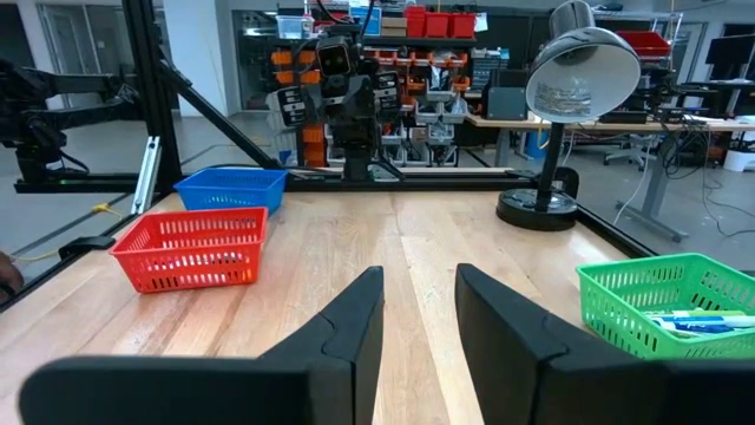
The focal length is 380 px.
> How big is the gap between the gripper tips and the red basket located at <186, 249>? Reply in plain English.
The Euclidean distance from the gripper fingertips to the red basket located at <186, 249> is 352 millimetres.
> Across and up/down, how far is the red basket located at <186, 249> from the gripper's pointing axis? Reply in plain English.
The in-plane displacement from the gripper axis to the red basket located at <186, 249> amounts to 210 millimetres left and 117 millimetres down.
